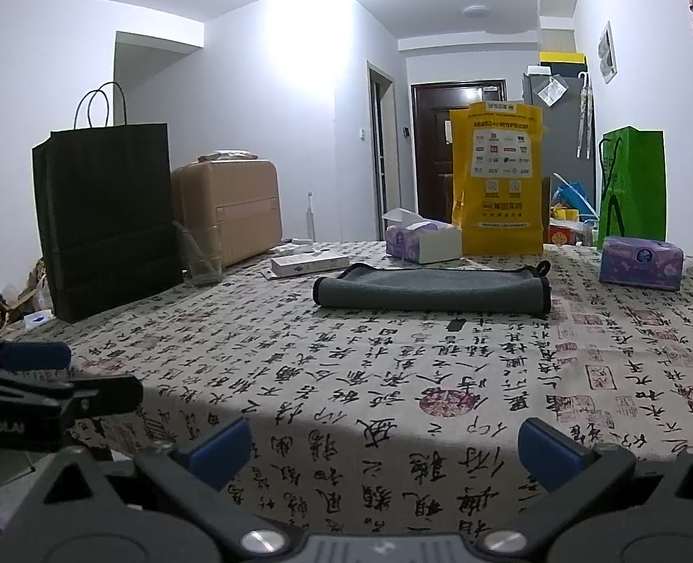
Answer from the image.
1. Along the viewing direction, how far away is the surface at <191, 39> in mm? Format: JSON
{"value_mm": 3220}
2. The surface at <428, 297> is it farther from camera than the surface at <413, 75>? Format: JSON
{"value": false}
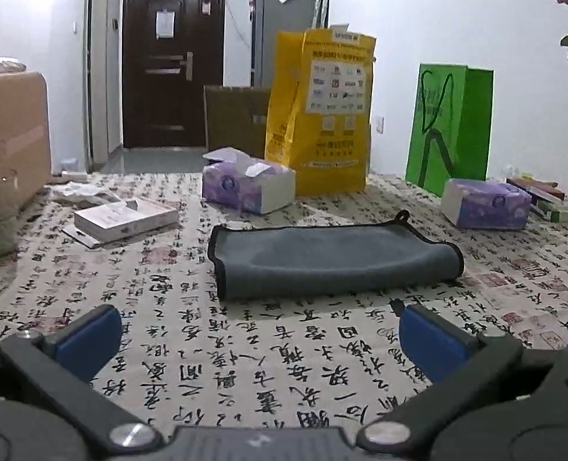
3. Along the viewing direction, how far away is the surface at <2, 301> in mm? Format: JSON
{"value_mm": 392}
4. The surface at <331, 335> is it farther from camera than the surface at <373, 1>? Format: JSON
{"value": false}
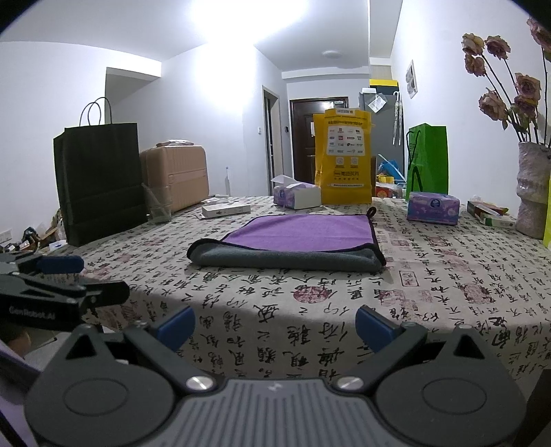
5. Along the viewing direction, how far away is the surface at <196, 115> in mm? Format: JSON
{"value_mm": 3045}
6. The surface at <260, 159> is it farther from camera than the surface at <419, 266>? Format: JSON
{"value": true}
